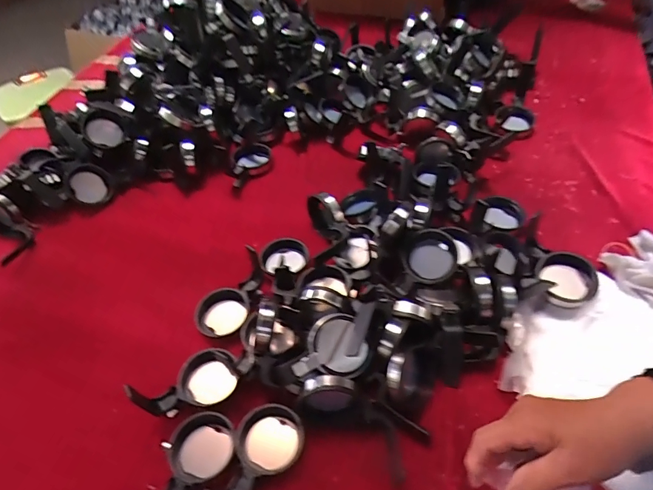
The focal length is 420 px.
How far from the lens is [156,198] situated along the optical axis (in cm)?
70.0

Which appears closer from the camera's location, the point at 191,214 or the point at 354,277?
the point at 354,277

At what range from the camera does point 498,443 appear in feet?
1.085

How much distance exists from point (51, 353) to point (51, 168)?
13.01 inches

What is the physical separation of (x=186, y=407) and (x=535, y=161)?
2.195 ft

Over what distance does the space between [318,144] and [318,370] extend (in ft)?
1.435

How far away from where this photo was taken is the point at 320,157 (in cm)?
75.9

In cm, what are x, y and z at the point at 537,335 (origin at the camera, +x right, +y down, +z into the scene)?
(26.2, 11.2, 51.9)

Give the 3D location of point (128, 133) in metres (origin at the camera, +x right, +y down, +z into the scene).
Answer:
(-0.343, -0.195, 0.727)

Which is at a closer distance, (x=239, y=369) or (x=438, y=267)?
(x=239, y=369)

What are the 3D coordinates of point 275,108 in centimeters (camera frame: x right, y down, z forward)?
(-8.9, -23.9, 73.4)

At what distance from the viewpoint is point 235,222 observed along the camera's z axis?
67.3cm

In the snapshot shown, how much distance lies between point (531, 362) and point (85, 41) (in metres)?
1.967

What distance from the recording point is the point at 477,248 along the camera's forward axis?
23.60 inches

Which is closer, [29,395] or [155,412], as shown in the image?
[155,412]

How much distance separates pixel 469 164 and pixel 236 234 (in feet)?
1.293

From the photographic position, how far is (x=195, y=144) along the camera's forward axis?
690 millimetres

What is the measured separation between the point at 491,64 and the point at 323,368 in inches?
24.62

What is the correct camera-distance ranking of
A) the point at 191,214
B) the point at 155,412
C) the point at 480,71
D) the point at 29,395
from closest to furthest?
the point at 155,412 < the point at 29,395 < the point at 191,214 < the point at 480,71

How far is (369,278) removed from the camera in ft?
1.773

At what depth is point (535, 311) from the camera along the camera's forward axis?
1.818 ft

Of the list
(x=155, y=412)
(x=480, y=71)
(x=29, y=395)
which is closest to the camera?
(x=155, y=412)

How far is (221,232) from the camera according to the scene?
655 millimetres
